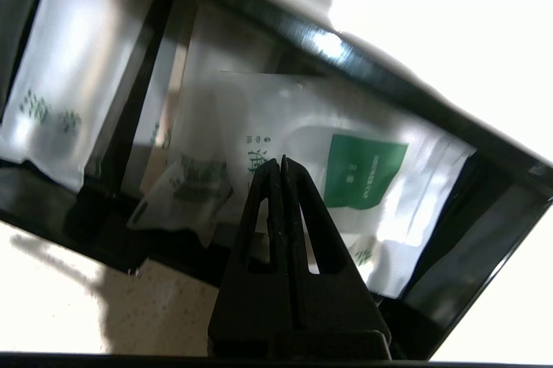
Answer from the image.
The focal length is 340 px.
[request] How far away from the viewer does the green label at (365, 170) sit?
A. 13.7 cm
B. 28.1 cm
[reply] A
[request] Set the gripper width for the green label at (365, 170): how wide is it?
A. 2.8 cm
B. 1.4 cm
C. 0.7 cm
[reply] A
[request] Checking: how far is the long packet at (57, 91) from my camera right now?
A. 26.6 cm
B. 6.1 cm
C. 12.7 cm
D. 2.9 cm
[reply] C
